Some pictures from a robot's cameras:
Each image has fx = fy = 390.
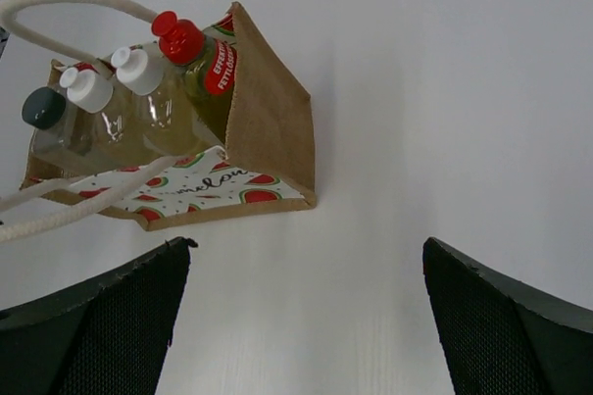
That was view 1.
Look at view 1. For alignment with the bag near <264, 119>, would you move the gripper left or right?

left

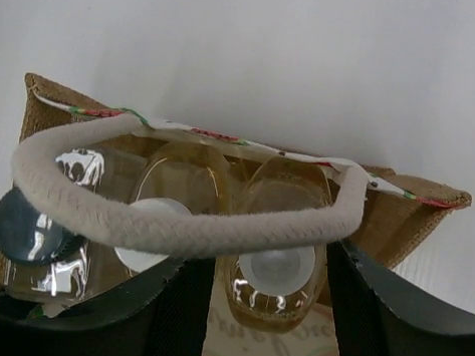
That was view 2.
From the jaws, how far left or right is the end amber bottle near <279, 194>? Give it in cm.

right 0.4 centimeters

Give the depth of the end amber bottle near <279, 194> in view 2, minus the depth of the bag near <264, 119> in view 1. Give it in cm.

-14.1 centimeters

